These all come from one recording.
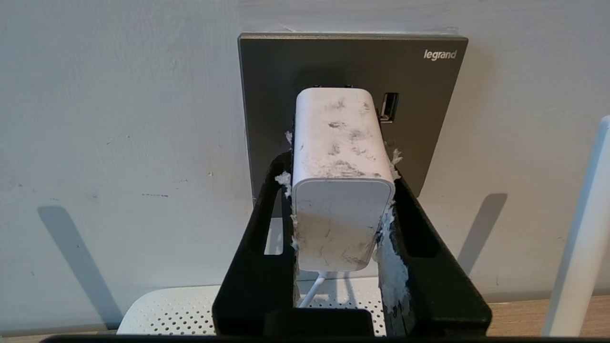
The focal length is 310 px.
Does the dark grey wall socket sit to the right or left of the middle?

Right

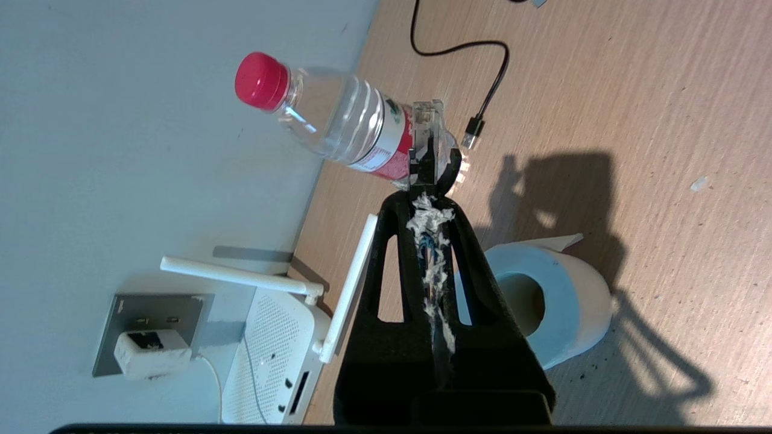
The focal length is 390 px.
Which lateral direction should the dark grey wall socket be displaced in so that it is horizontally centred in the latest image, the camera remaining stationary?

Right

